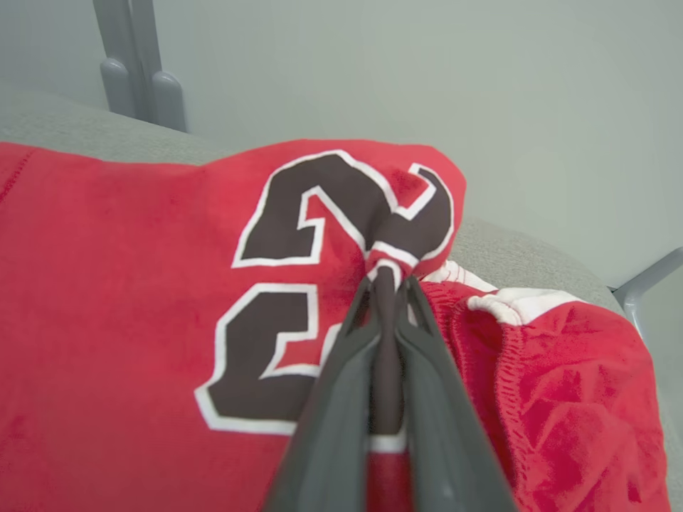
Q: Between the surface at (233, 47) and the surface at (340, 64), how far is it?
A: About 14.6 cm.
Q: camera distance: the surface at (612, 194) less than the surface at (511, 21)? (Y/N)
A: N
Q: What's the length of the vector from the surface at (582, 178) to the surface at (526, 191)?
A: They're about 9.1 cm apart.
Q: Work out how far the surface at (496, 138) is from the camera's viewpoint.
A: It's roughly 52.4 cm from the lens.
Q: How far back from the lens is the surface at (233, 47)?
A: The surface at (233, 47) sits about 48.1 cm away.
